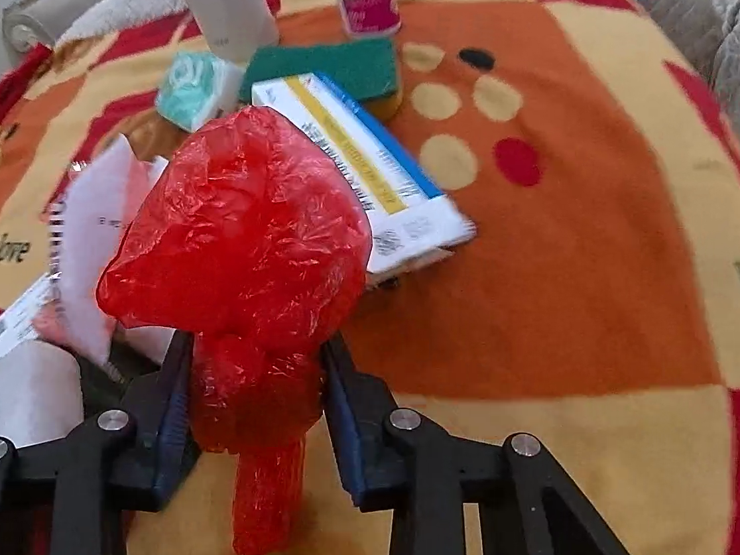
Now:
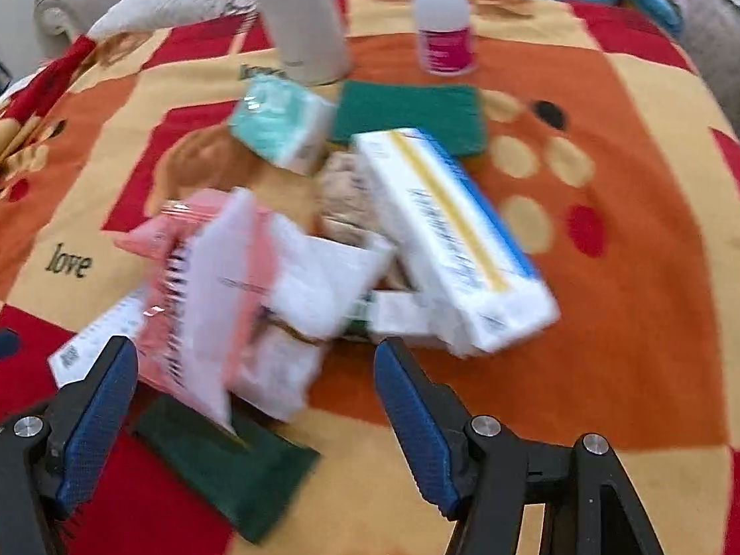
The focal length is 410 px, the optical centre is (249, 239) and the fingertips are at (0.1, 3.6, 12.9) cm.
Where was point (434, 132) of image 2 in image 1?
[336, 78]
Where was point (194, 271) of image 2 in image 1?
[73, 217]
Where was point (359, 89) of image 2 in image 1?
[270, 52]
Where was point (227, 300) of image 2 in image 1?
[100, 237]
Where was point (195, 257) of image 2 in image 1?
[74, 204]
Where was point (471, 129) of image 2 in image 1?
[379, 74]
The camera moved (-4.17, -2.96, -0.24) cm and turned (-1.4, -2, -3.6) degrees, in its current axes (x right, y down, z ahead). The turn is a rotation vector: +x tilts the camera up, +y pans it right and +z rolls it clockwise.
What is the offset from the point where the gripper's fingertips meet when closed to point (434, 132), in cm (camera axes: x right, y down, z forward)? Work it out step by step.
Same point in image 1: (336, 78)
Lens distortion: too large to triangulate
Depth ≈ 21.9 cm
Right of the camera ≈ 11.0 cm
Down from the camera ≈ -6.3 cm
Offset = (right, down, depth) − fingertips = (11.0, -6.3, 21.9) − (0.1, 3.6, 12.9) = (10.9, -9.9, 9.0) cm
Between the fingers? no
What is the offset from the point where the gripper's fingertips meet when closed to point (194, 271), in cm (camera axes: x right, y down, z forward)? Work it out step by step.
Same point in image 1: (73, 217)
Lens distortion: too large to triangulate
Depth ≈ 14.7 cm
Right of the camera = (x − centre x) × depth ÷ focal length = (194 − 249) × 14.7 ÷ 410 = -2.0 cm
Down from the camera = (y − centre y) × depth ÷ focal length = (271 − 239) × 14.7 ÷ 410 = 1.1 cm
Offset = (right, down, depth) − fingertips = (-2.0, 1.1, 14.7) − (0.1, 3.6, 12.9) = (-2.1, -2.5, 1.8) cm
Between the fingers? no
